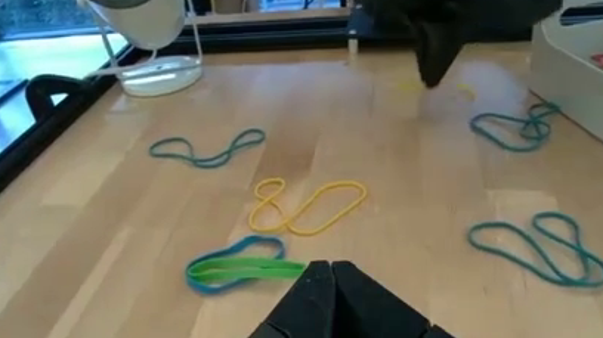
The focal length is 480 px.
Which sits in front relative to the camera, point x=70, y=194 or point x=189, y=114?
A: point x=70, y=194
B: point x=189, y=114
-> A
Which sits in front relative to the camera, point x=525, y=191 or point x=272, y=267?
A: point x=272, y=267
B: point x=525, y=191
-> A
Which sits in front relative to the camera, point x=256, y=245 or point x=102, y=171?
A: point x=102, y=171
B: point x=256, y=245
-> B
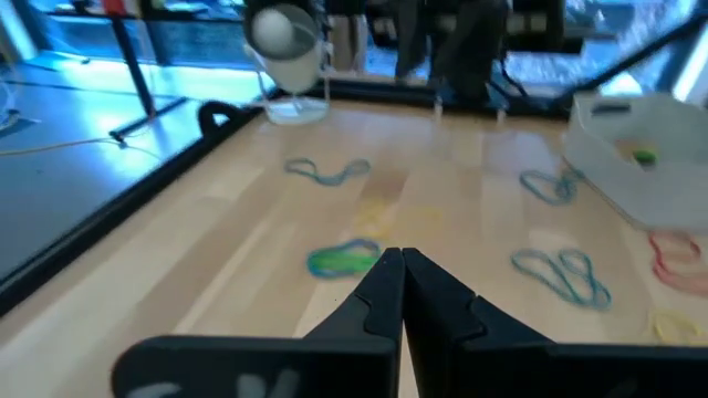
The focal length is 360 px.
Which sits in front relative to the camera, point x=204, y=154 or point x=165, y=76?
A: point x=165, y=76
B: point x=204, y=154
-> B
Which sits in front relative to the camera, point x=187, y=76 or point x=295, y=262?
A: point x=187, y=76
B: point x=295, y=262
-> B
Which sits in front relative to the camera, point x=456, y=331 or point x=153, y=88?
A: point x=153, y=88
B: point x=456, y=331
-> B
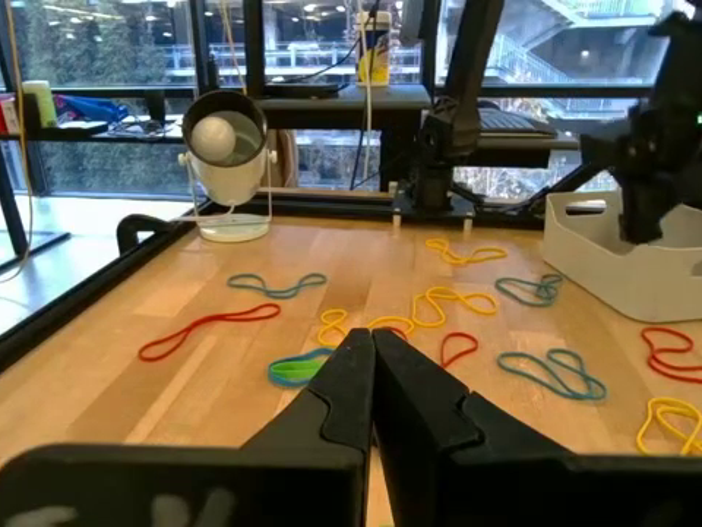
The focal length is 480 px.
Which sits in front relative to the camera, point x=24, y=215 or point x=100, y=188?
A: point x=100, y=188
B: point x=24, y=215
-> B
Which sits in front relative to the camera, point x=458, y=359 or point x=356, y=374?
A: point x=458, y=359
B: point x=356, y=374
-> B
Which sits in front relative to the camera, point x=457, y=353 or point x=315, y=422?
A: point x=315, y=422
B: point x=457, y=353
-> A
